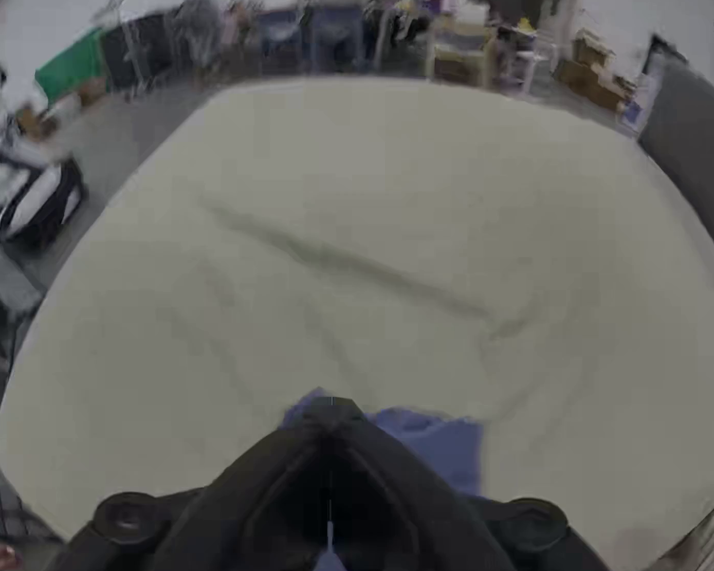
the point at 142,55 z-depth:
2.558 meters.
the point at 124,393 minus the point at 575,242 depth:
-0.110 meters.
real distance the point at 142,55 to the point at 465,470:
5.303 meters.
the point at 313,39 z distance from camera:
2.204 meters.
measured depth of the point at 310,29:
2.114 meters.
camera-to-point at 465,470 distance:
0.271 meters.
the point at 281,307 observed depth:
0.423 meters.
